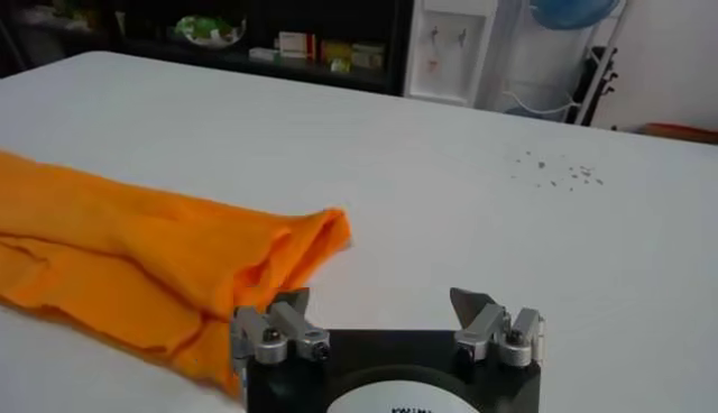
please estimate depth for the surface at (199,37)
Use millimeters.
1753mm, roughly.
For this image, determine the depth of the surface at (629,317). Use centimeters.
Its depth is about 29.9cm.
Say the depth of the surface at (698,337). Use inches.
I'd say 11.3in.
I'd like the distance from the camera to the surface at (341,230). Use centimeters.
It's 34.1cm away.
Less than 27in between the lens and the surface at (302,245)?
Yes.
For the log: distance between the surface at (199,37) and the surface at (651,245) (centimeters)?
Estimated: 195.3cm.
